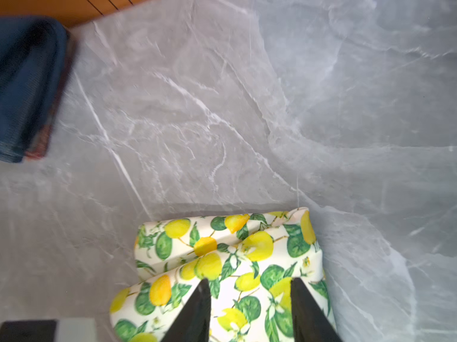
> Hey, is the cloth at (248,251) within 40 millimetres of your fingertips right now?
nope
